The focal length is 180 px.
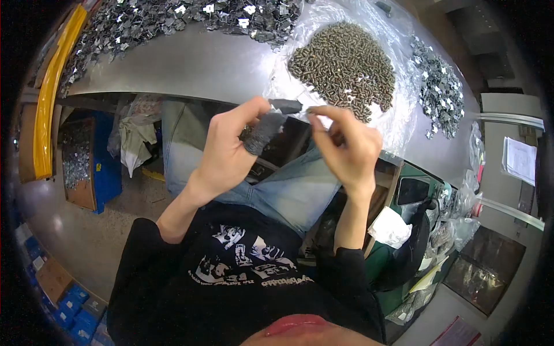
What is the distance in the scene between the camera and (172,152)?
1.329 ft

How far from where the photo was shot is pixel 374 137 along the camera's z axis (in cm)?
18.4

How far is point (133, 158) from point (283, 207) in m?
0.57

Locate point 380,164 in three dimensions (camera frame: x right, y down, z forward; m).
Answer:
(0.333, -0.041, 0.517)

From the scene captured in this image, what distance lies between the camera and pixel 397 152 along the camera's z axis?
0.34 m

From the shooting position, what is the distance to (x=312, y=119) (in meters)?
0.20

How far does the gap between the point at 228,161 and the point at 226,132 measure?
0.110 ft

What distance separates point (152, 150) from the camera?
601 millimetres

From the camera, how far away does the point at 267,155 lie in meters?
1.08

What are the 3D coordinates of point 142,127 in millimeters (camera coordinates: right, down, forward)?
(-529, -194, 516)

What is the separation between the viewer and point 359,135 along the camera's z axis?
17.7cm

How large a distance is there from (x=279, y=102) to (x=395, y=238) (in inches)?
17.49

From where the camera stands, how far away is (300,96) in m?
0.28

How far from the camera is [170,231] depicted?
0.27m

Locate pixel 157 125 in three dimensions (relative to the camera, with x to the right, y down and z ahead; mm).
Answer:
(-483, -205, 559)
